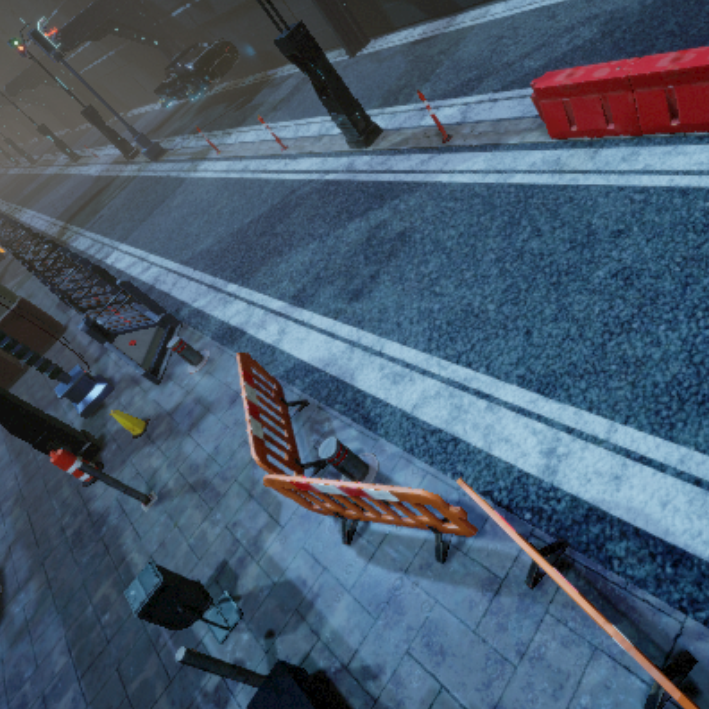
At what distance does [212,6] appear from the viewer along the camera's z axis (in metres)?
20.1

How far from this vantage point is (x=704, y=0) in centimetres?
735

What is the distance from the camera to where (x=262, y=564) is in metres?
6.20

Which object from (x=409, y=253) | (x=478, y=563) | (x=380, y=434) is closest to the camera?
(x=478, y=563)

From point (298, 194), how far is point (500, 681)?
9.86 metres

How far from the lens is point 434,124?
10.2 meters

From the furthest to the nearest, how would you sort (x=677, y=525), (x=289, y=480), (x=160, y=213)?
(x=160, y=213) → (x=289, y=480) → (x=677, y=525)

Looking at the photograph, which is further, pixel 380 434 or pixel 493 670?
pixel 380 434

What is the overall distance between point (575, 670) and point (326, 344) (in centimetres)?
501

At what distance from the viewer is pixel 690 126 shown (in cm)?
588

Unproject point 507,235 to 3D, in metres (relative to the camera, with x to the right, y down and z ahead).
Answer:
(1.94, -1.51, 6.92)

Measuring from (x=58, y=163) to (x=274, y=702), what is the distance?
42.6m

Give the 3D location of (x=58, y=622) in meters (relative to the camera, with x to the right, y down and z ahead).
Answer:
(-3.52, 3.20, 7.80)

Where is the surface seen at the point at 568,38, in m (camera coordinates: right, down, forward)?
(3.69, -5.46, 9.08)

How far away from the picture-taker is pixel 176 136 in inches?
911

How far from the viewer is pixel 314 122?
14256mm

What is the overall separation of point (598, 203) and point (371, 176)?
504 cm

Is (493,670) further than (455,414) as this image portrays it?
No

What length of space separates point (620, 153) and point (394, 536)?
17.0 ft

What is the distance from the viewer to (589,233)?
6.05 m

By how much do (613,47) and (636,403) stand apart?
21.1 ft

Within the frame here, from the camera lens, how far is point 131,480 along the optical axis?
8.81 meters

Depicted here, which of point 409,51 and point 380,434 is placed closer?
point 380,434
